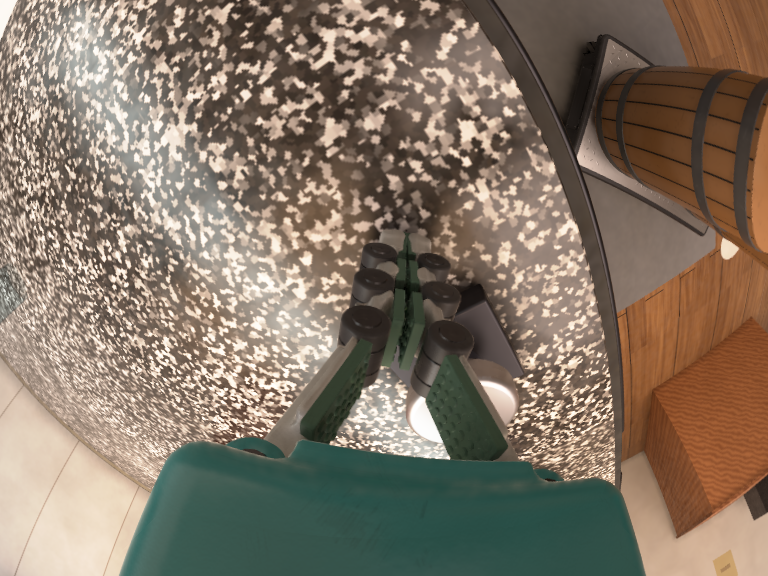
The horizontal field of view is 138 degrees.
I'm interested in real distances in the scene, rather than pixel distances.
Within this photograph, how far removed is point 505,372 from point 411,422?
0.054 metres

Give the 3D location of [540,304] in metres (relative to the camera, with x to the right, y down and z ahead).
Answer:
(0.095, 0.010, 0.178)

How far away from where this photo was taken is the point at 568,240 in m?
0.155

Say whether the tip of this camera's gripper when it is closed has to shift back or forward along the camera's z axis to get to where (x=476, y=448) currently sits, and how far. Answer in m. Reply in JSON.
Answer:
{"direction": "back", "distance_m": 0.079}

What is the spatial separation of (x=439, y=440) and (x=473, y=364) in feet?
0.178

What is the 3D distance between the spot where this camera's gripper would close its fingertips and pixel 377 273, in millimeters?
37

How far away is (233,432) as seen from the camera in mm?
278

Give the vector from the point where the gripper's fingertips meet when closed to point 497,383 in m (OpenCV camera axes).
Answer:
(0.044, 0.054, -0.012)

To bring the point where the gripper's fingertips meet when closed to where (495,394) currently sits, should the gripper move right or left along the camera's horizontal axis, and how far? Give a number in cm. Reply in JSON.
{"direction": "right", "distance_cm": 4.5}

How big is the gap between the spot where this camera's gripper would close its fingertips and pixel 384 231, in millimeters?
19

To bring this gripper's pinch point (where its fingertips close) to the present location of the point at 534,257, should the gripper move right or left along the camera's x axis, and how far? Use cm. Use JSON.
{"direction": "right", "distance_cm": 7.5}

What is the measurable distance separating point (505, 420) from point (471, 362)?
43 mm

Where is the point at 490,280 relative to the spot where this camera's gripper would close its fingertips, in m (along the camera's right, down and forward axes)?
(0.051, 0.006, 0.022)

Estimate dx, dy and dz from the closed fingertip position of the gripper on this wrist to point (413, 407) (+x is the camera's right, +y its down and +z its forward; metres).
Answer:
(0.006, 0.068, -0.002)

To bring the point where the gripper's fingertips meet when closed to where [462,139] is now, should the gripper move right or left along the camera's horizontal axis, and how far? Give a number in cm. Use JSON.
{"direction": "right", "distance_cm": 2.8}

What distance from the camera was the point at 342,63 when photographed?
11.6cm

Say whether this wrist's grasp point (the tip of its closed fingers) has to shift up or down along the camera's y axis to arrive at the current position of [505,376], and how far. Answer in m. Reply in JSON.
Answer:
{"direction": "down", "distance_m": 0.053}

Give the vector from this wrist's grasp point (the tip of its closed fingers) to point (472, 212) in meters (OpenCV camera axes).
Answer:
(0.035, -0.028, 0.002)

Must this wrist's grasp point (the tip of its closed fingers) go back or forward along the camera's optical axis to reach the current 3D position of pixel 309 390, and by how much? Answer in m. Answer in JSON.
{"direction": "back", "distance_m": 0.075}

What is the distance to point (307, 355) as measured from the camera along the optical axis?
0.209m
